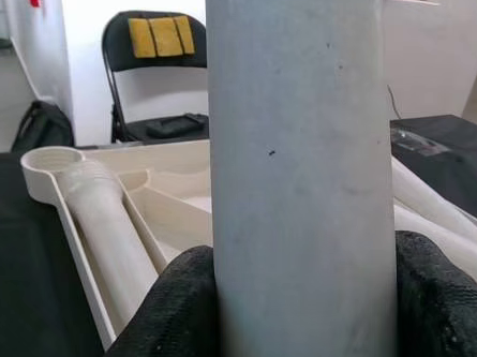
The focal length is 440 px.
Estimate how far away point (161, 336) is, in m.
0.066
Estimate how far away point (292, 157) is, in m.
0.073
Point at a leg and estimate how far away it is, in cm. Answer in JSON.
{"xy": [297, 213], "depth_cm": 7.2}
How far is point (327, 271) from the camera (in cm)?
7.2
